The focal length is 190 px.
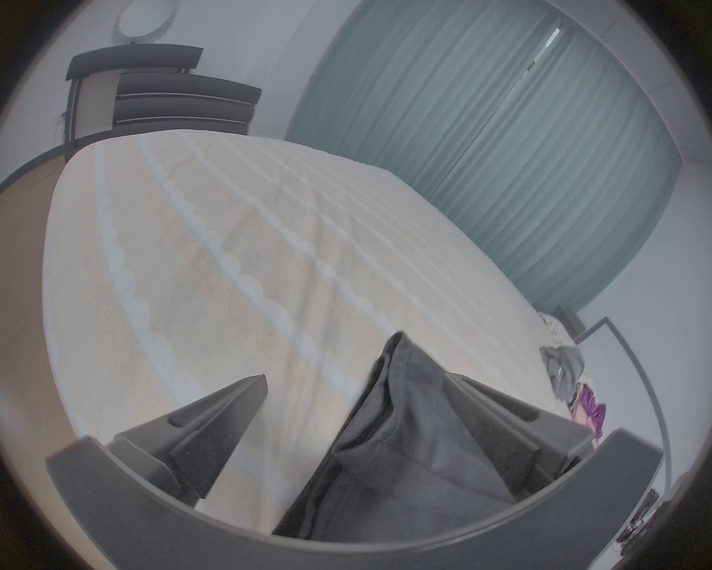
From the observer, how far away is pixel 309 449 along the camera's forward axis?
8.8 cm

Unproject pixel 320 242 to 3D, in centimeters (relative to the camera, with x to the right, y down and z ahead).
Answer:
(-4.1, -4.9, 21.9)

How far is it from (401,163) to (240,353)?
1.691m

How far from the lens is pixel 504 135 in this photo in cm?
93.4

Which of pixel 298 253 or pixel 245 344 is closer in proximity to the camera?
pixel 245 344

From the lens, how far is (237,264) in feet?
0.465

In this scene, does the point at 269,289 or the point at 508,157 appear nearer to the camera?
the point at 269,289

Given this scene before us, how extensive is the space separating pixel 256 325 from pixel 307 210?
0.613ft

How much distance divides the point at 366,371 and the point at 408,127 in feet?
5.734

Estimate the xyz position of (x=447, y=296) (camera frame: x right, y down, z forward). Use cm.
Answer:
(15.7, 1.9, 31.0)

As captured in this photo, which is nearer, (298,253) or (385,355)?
(385,355)

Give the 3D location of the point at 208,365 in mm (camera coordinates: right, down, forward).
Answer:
(-84, 46, 89)

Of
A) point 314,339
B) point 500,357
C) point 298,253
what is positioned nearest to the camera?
point 314,339

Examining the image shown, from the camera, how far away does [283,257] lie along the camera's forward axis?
17.5cm

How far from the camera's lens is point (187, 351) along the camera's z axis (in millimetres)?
86

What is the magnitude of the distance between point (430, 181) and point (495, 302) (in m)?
1.231

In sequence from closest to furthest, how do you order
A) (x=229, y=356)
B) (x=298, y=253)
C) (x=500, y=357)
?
(x=229, y=356) → (x=298, y=253) → (x=500, y=357)

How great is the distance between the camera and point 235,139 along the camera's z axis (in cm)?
30.7

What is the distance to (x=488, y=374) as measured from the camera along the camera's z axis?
228mm

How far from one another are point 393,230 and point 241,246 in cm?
29.5

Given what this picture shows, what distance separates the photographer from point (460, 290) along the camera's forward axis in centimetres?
36.5

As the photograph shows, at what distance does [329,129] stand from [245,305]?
6.654 feet

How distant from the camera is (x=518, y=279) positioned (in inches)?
51.66
